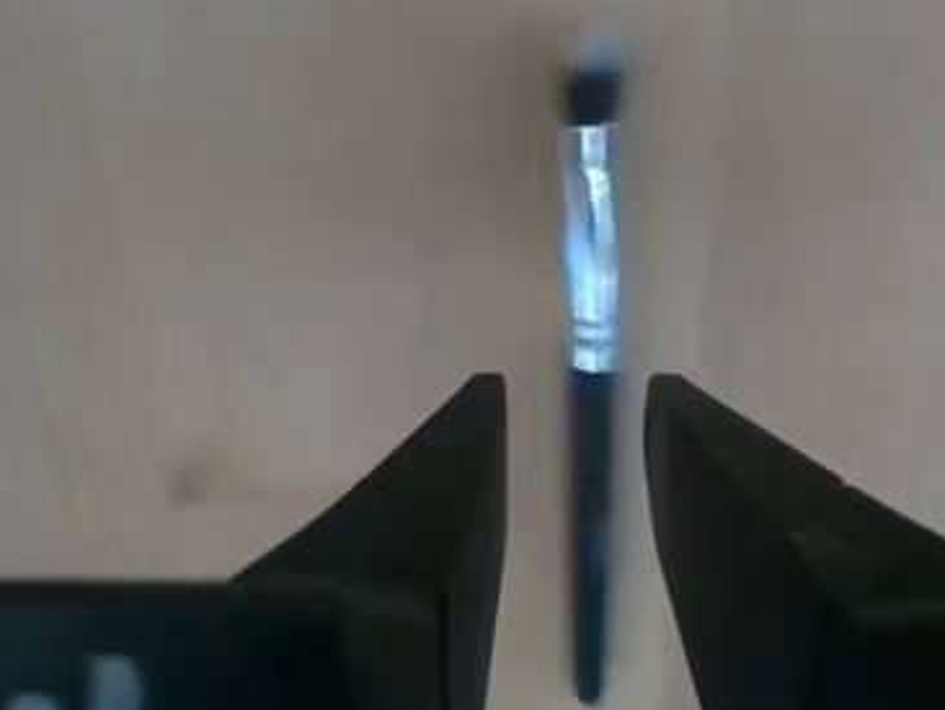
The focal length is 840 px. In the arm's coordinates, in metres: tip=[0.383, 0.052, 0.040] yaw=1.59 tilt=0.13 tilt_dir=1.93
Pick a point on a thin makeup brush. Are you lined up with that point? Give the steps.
Thin makeup brush: pixel (587, 321)
Going straight down, the gripper lands at: (529, 341)
Gap right in the image ≈ 0.009 m
Gap up in the image ≈ 0.003 m
Image right, in the arm's axes = (cos(yaw), sin(yaw)) = (cos(1.59), sin(1.59)) = (-0.019, 1.000)
Image up, in the arm's axes = (-sin(yaw), cos(yaw)) = (-1.000, -0.019)
Move = gap right × image right + gap up × image up = 0.009 × (-0.019, 1.000) + 0.003 × (-1.000, -0.019) = (-0.003, 0.009) m
Goal = tip + move = (0.383, 0.052) + (-0.003, 0.009) = (0.380, 0.061) m
Distance to move = √((-0.003)² + 0.009²) = 0.009 m
Lined up (within 0.02 m)? 0.009 < 0.02, so yes
